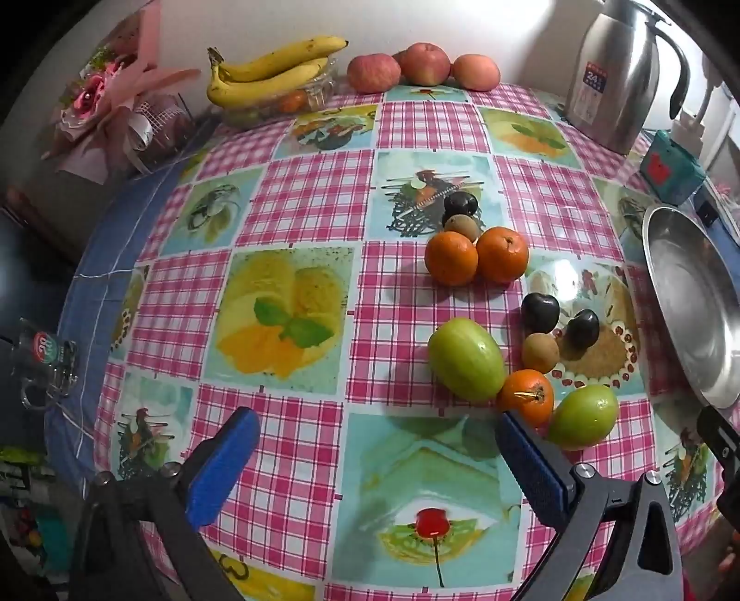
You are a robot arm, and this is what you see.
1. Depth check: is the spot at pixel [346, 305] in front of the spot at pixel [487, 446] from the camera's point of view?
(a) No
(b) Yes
(a) No
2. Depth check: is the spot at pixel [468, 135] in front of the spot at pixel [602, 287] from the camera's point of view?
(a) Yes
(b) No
(b) No
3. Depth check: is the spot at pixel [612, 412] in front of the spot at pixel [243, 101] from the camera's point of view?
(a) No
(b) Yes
(b) Yes
